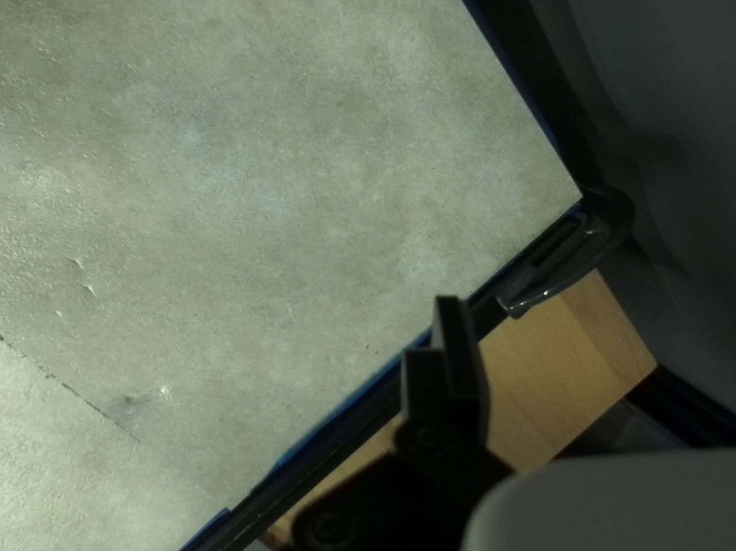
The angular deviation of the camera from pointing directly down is 25°.
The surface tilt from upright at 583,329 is 89°.
